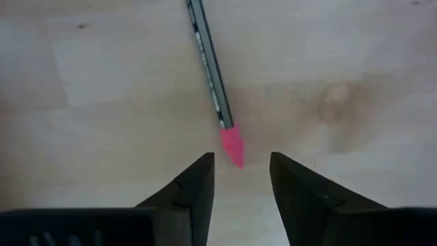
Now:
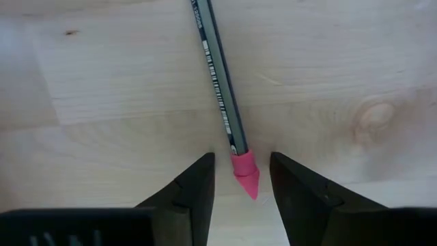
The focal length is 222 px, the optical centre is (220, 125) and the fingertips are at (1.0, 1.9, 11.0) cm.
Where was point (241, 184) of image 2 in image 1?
[228, 155]
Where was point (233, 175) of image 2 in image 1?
[221, 146]
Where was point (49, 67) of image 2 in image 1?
[62, 56]
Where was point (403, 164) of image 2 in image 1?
[361, 138]
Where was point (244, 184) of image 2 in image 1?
[231, 153]
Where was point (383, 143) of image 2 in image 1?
[344, 120]
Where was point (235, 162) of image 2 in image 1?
[224, 135]
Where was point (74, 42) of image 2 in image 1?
[85, 34]
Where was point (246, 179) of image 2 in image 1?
[233, 151]
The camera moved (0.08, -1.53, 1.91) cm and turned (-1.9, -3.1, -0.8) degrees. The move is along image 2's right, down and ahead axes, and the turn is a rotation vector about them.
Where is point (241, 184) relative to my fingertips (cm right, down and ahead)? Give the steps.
Match in image 1: (228, 155)
Lens distortion: small
With the camera's turn undone = (228, 155) rotated by (1.9, 3.1, 0.8) degrees = (240, 148)
Parallax in y = 148 − 184 = -36 px
Pixels from centre = 148 − 125 = 23 px
Depth = (focal length × move down − pixels from centre × move ahead) / parallax = (222 × (-1.53) − 23 × 1.91) / (-36) = (-339.66 − 43.93) / (-36) = -383.59 / (-36) = 10.7 cm
Right of the camera = (x − centre x) × depth / focal length = (241 − 220) × 10.7 / 222 = 1.0 cm
Down from the camera = (y − centre y) × depth / focal length = (184 − 125) × 10.7 / 222 = 2.8 cm
Offset = (right, down, depth) − fingertips = (1.0, 2.8, 10.7) − (1.0, 1.9, 11.0) = (0.0, 0.9, -0.3) cm
Between the fingers? yes
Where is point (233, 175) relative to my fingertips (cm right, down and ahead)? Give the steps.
Match in image 1: (221, 146)
Lens distortion: small
With the camera's turn undone = (221, 146) rotated by (1.9, 3.1, 0.8) degrees = (233, 139)
Parallax in y = 139 − 175 = -36 px
Pixels from centre = 139 − 125 = 14 px
Depth = (focal length × move down − pixels from centre × move ahead) / parallax = (222 × (-1.53) − 14 × 1.91) / (-36) = (-339.66 − 26.74) / (-36) = -366.4 / (-36) = 10.2 cm
Right of the camera = (x − centre x) × depth / focal length = (233 − 220) × 10.2 / 222 = 0.6 cm
Down from the camera = (y − centre y) × depth / focal length = (175 − 125) × 10.2 / 222 = 2.3 cm
Offset = (right, down, depth) − fingertips = (0.6, 2.3, 10.2) − (1.0, 1.9, 11.0) = (-0.4, 0.4, -0.8) cm
Between the fingers? yes
